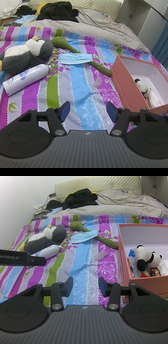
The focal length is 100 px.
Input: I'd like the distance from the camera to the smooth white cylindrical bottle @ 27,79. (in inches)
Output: ~13.3 inches
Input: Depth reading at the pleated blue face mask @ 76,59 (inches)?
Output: ~20.0 inches
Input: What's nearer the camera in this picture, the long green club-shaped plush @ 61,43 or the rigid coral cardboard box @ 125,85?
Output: the rigid coral cardboard box
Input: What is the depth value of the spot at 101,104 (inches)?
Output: ~15.0 inches
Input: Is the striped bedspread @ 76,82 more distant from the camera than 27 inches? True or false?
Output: false
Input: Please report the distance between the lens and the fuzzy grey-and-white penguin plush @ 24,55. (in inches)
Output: ~14.0 inches
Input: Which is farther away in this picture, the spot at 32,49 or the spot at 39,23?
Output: the spot at 39,23
